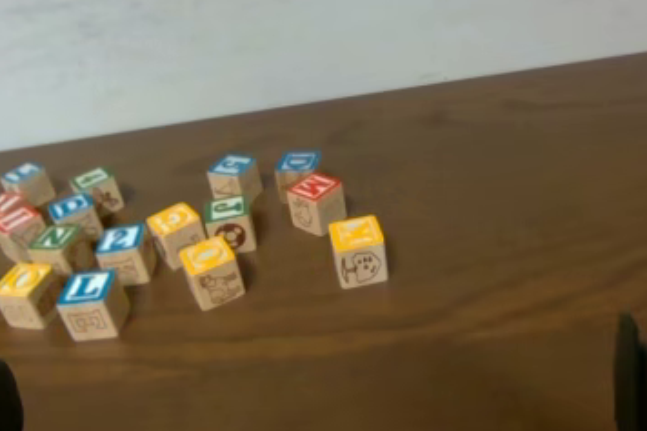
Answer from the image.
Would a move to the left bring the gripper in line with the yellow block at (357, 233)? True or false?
False.
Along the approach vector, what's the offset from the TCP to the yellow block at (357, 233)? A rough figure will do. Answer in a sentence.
The axial distance from the jaws to the yellow block at (357, 233) is 243 millimeters.
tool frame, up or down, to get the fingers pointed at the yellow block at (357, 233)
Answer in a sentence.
In the gripper's frame, the vertical direction toward the yellow block at (357, 233) is down.
